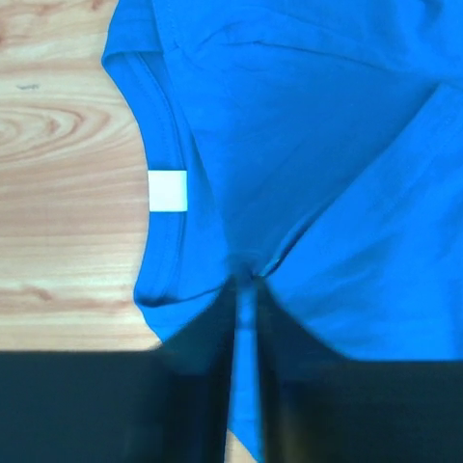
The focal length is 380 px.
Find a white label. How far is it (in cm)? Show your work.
Position in the image: (168, 197)
Opposite edges: (167, 171), (167, 211)
Size in pixels = 211 − 171 = 40 px
True size ≈ 2.5 cm
Depth = focal length × true size / size in pixels = 380 × 2.5 / 40 = 23.8 cm
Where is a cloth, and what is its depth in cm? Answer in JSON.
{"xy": [361, 142], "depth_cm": 22.6}
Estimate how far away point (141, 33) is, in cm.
21.7
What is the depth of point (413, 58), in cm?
21.7
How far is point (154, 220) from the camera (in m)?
0.24
